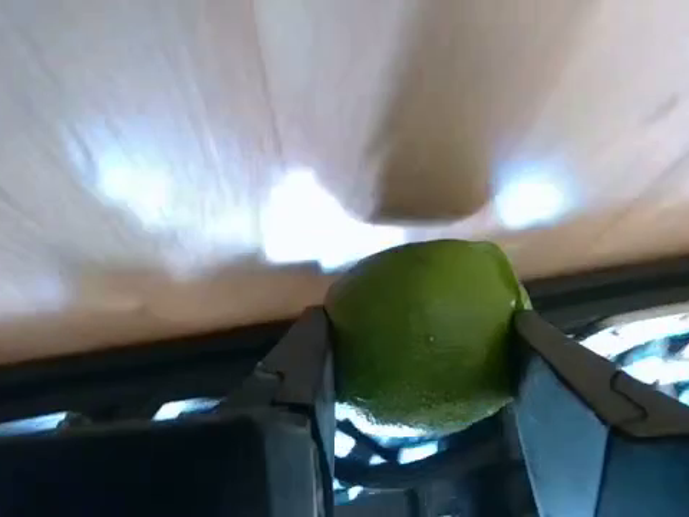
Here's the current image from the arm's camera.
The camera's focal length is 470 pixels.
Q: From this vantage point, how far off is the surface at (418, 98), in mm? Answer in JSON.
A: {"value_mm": 69}
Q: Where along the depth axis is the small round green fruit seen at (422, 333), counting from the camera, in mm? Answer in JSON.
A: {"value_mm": 90}
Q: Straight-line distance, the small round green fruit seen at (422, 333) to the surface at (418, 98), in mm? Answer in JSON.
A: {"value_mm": 44}
